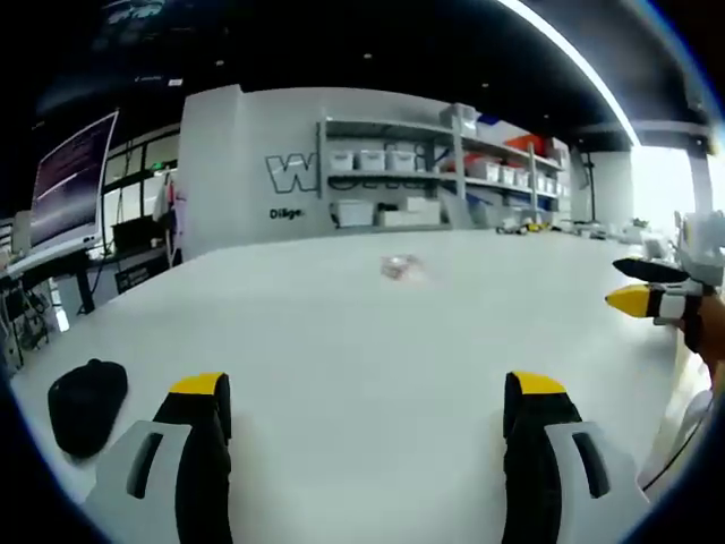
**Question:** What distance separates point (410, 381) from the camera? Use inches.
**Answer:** The depth is 5.9 inches.

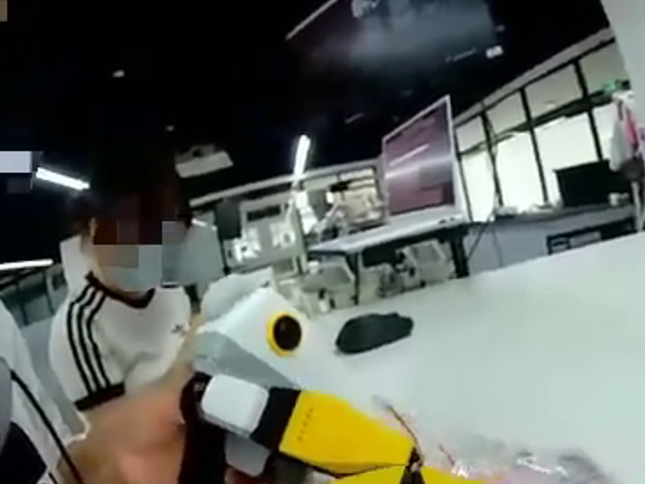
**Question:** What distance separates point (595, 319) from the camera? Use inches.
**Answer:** The depth is 12.9 inches.

